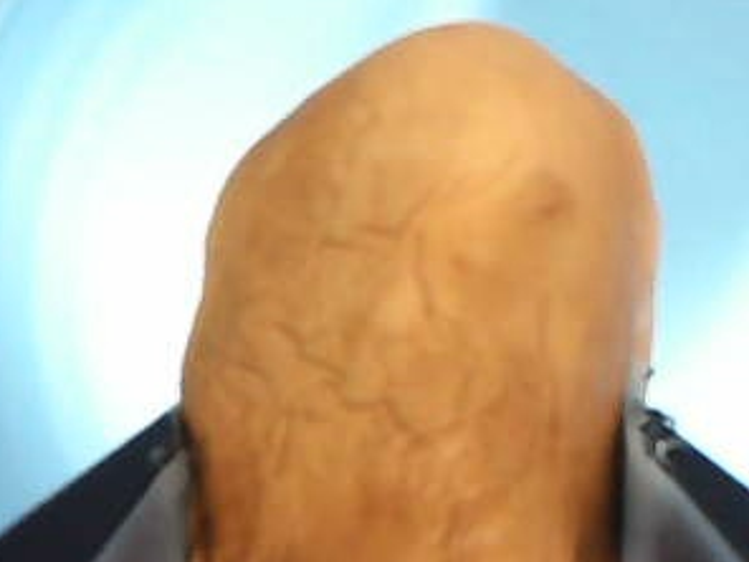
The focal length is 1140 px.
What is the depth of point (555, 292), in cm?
11.6
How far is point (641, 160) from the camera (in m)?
0.136
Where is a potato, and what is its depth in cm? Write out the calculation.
Location: (418, 353)
Opposite edges: (182, 381), (615, 447)
Size in the image = sqrt((615 - 182)^2 + (447 - 381)^2) = 438 px
Real size ≈ 4.6 cm
Distance from the camera = focal length * real size / size in the image = 1140 * 4.6 / 438 = 12.0 cm
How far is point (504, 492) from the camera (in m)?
0.110
